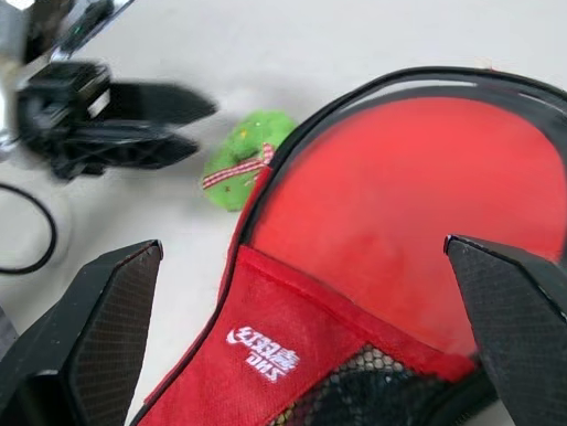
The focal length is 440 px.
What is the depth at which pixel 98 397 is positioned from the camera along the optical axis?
0.065 meters

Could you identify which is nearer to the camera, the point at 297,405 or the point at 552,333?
the point at 552,333

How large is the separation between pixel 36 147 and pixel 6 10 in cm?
7.5

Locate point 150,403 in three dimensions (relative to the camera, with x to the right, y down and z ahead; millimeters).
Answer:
(-66, 95, 213)

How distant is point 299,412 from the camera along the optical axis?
185 millimetres

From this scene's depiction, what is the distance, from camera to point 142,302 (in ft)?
0.296

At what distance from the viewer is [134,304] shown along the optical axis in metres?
0.084

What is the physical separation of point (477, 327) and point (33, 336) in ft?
0.278

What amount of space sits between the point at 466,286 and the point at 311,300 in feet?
0.395

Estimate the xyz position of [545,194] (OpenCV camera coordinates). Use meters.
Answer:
(0.122, -0.009, 0.210)

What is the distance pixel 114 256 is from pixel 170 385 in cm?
15.5

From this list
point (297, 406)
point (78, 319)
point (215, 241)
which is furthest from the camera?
point (215, 241)

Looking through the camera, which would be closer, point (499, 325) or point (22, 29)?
point (499, 325)

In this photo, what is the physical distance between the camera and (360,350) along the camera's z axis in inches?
7.57

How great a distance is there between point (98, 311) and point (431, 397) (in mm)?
145

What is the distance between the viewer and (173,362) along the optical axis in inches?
9.71

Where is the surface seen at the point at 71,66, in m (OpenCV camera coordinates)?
(-0.137, -0.095, 0.273)

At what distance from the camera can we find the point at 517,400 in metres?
0.079

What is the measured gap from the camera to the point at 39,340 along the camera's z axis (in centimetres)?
6.1

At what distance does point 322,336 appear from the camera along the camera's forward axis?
0.202m

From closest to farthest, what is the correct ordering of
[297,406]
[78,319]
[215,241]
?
1. [78,319]
2. [297,406]
3. [215,241]

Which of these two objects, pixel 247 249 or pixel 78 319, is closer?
pixel 78 319
